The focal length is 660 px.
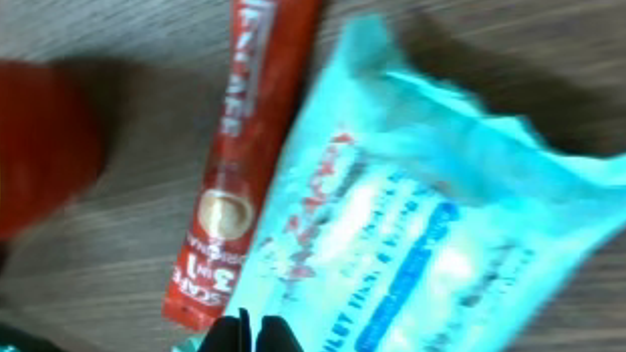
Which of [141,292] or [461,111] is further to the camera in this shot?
[141,292]

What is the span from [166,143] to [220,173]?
37 millimetres

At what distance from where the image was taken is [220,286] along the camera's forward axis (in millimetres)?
207

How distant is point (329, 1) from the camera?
18.0 centimetres

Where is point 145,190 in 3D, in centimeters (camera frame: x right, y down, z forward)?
(-5.9, 0.5, 22.8)

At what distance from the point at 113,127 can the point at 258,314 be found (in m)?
0.10

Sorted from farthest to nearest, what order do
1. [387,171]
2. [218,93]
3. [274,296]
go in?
1. [218,93]
2. [274,296]
3. [387,171]

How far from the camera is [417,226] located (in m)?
0.15

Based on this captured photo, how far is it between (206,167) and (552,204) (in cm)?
10.0

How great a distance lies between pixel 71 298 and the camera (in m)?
0.26

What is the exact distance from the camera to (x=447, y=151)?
0.14 m

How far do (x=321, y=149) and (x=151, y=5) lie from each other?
0.09 metres

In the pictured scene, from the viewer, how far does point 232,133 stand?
0.610ft

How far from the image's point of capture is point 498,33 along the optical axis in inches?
6.41

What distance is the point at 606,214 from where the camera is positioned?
140mm

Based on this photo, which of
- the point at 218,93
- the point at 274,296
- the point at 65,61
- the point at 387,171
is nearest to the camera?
the point at 387,171

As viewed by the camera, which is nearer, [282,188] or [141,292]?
[282,188]

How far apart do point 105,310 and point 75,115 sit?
8.1 centimetres

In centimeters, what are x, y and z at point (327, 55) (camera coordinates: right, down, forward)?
(0.4, -3.4, 18.4)

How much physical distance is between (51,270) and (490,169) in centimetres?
19.1

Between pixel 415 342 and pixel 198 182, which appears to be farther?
pixel 198 182

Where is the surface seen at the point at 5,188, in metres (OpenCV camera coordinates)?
(-0.094, 0.004, 0.192)

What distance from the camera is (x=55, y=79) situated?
217mm
